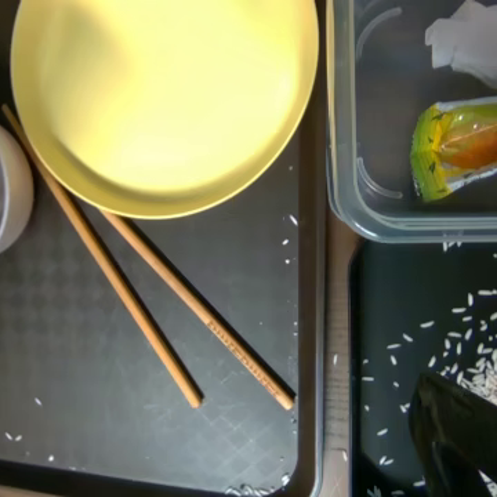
is the snack wrapper at pixel (481, 135) left of the jaws
Format: JSON
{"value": false}
Distance and direction, both horizontal and vertical, from the gripper's aim to the black tray at pixel (238, 442)? In inches, please. Roughly is fine. Format: JSON Positive means left and up.
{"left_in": -1, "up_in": -7}
The round yellow plate at pixel (162, 83): how far above or below the gripper axis, as the wrist camera sees it? In inches, please. Roughly is fine. Format: JSON Use signs: + is up.
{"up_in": 2}
How far forward until the jaws are level with the snack wrapper at pixel (481, 135)? In inches, please. Roughly is fine. Format: JSON
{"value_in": 6}
Which way is the round yellow plate at pixel (162, 83) from the gripper, left or right? Format: JSON
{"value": "left"}
